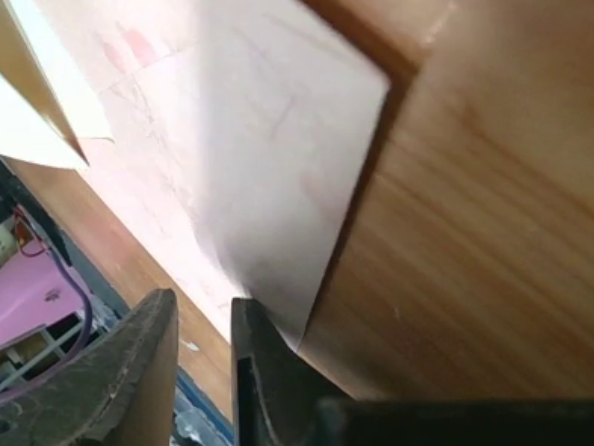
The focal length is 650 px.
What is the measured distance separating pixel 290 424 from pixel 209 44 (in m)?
0.046

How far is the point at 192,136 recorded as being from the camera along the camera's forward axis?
10.4cm

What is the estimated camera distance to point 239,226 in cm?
11.6

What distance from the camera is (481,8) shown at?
1.77 inches

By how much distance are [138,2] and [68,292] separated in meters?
0.920

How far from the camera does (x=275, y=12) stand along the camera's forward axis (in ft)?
0.205

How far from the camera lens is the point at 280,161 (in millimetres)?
85

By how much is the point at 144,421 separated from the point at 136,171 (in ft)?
0.219

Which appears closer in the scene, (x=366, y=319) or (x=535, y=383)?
(x=535, y=383)

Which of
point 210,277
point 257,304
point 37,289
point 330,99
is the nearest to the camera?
point 330,99

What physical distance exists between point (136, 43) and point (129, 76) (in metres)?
0.013

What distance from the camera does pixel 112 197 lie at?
0.194 metres

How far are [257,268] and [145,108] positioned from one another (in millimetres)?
36

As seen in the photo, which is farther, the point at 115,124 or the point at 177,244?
the point at 177,244

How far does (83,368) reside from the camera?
9.6 cm

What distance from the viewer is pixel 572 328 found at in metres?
0.061

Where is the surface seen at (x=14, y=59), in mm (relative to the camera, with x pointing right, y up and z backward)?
(-67, 39, -147)

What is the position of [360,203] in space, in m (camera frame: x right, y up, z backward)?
(0.007, 0.002, -0.076)

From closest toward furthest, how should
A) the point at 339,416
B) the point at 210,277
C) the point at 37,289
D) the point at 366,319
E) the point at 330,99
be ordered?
the point at 339,416
the point at 330,99
the point at 366,319
the point at 210,277
the point at 37,289

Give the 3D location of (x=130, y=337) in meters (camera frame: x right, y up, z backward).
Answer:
(-0.029, -0.020, -0.112)

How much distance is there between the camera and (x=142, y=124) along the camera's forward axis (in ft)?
0.398

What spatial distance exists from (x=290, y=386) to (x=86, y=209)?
7.87 inches

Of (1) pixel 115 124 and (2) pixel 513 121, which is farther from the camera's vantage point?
(1) pixel 115 124
